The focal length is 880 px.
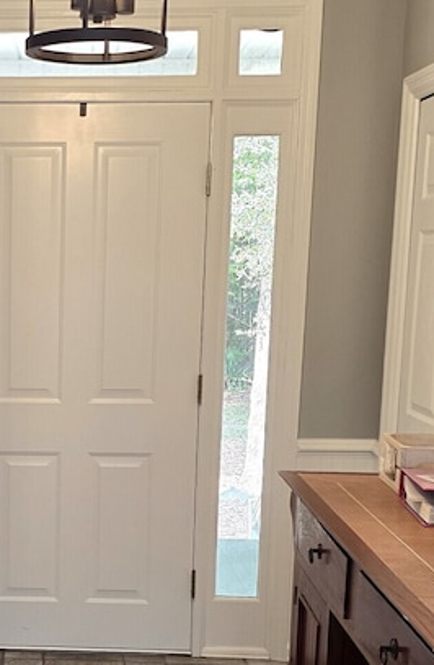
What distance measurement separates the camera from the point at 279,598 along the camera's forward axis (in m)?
3.30

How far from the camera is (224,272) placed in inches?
126

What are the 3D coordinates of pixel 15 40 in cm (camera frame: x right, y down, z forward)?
(-72, -103, 312)

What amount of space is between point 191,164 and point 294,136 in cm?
37

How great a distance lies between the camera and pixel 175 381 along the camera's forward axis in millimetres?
3224

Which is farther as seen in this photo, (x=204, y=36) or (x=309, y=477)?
(x=204, y=36)

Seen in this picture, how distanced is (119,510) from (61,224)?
1.08 m

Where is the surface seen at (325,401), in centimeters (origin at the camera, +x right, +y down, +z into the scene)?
(39, 26, 325)

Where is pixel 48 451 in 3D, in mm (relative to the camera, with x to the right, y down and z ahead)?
(-633, 448, 3218)

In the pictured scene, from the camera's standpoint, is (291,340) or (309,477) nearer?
(309,477)

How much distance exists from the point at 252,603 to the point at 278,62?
1974mm

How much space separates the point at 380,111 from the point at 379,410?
1051 mm

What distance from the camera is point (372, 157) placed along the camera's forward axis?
3.18m

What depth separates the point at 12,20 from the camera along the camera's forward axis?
10.1 feet

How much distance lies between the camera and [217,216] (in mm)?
3181

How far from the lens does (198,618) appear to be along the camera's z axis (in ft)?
10.8

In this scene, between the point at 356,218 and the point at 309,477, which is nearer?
the point at 309,477

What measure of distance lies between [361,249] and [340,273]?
0.11 metres

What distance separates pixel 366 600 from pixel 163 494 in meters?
1.55

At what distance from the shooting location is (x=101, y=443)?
10.6ft

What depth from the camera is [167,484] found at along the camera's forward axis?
3261 mm
